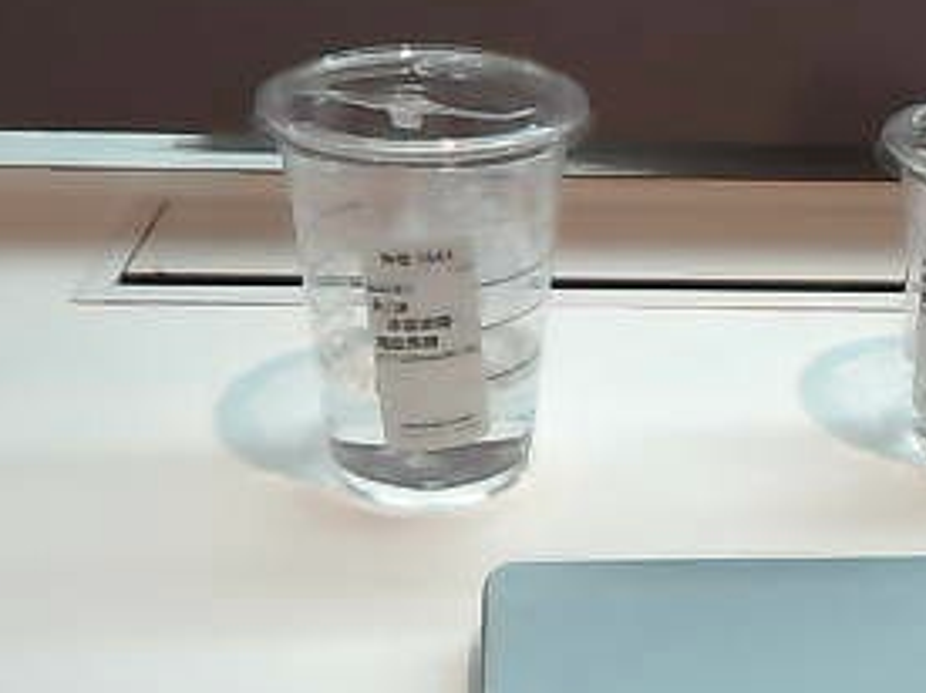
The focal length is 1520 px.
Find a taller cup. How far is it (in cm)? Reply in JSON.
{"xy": [422, 149], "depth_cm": 41.4}
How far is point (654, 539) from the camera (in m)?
0.460
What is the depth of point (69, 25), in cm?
71.0
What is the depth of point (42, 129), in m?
0.733
